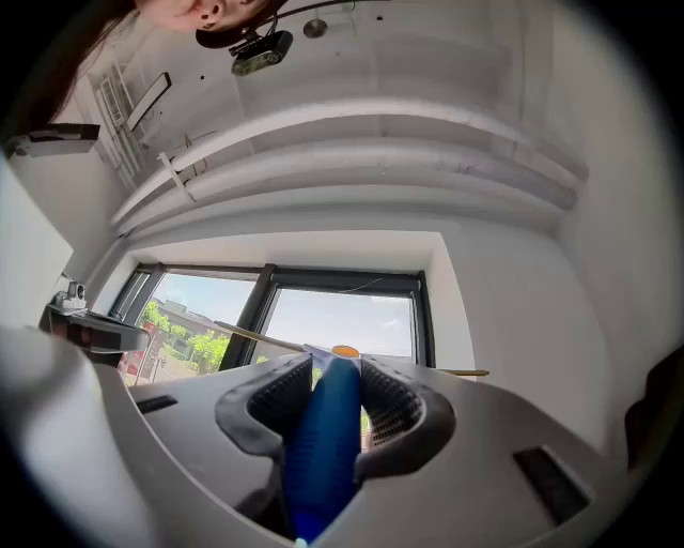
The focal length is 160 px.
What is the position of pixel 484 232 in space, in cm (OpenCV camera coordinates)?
(69.0, -20.8, 58.8)

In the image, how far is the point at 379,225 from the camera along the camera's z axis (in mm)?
670

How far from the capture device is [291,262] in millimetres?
927

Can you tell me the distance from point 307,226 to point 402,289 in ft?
1.844

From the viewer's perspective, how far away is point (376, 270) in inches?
34.09

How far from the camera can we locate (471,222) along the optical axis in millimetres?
634

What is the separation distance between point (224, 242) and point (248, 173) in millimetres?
431

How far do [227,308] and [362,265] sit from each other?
95.7cm

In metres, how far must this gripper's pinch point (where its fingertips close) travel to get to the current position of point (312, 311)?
0.793

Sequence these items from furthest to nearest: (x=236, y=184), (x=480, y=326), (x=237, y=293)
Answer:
(x=237, y=293)
(x=236, y=184)
(x=480, y=326)

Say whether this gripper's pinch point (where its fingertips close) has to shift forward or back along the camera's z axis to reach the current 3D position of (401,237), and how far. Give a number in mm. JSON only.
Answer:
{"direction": "forward", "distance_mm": 549}

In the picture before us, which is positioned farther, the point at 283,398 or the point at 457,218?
the point at 457,218

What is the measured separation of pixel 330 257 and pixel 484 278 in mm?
691

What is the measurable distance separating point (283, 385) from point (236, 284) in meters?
1.253

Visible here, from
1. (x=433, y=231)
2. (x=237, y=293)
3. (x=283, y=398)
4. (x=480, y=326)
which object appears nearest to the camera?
(x=283, y=398)

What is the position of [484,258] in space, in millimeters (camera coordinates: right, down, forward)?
(587, -74, 510)

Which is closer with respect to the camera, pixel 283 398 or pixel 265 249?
pixel 283 398

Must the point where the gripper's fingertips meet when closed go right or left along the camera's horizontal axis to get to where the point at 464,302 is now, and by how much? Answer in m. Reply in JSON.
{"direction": "right", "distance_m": 0.397}

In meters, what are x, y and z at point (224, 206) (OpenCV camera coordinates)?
(-0.756, -0.473, 0.888)

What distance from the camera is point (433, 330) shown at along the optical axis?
61.0cm

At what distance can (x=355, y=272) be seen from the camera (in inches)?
34.73

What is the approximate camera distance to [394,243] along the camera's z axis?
690 millimetres

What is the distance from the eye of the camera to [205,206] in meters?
0.910

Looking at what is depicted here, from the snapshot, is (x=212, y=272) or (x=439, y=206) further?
(x=212, y=272)

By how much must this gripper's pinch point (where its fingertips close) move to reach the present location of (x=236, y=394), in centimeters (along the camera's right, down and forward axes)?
(-3.2, -0.8, -5.9)

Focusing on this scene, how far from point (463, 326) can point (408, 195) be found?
0.631m

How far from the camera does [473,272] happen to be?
47.7 cm
